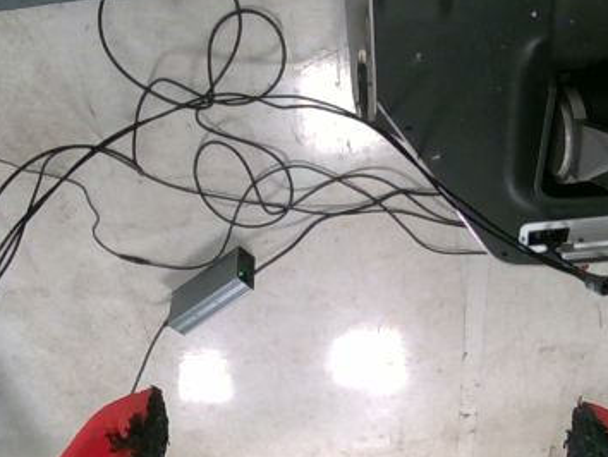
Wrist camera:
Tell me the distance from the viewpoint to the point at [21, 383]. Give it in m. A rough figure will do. ~1.65 metres
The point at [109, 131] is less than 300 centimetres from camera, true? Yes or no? yes
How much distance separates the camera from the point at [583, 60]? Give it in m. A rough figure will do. ~0.84 metres
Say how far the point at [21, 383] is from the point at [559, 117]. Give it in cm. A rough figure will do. ~141 centimetres
